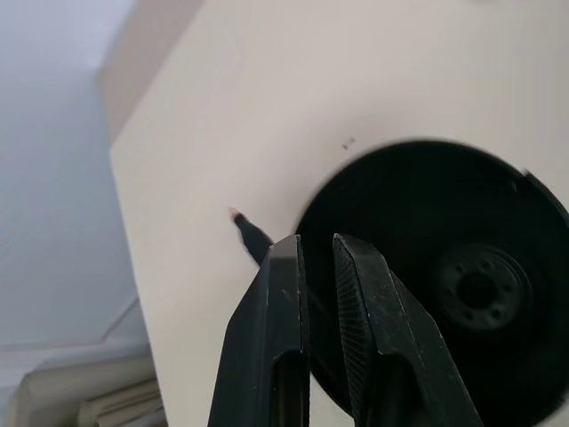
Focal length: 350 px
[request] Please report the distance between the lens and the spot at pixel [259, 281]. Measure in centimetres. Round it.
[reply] Somewhere near 7cm.
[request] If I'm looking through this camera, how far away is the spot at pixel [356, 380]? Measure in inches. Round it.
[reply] About 3in.
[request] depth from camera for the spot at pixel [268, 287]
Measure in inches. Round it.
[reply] The camera is 3in from the spot at pixel [268, 287].
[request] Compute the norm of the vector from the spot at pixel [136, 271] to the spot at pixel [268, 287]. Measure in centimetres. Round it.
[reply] Approximately 39cm.
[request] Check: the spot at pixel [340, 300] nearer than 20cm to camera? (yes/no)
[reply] yes
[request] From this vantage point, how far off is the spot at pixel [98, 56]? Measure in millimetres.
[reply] Depth: 604mm.
